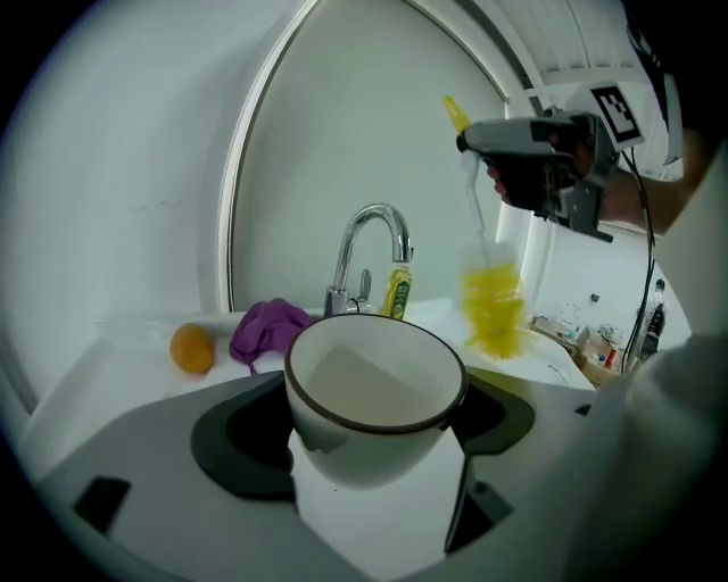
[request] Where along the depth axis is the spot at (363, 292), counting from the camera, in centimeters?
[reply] ~37.3cm.
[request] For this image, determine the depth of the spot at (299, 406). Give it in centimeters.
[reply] ~6.2cm.
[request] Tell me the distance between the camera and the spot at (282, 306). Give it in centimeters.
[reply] ~26.3cm.
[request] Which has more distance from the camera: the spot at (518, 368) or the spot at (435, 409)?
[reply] The spot at (518, 368).
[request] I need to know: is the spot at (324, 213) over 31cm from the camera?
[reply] Yes.
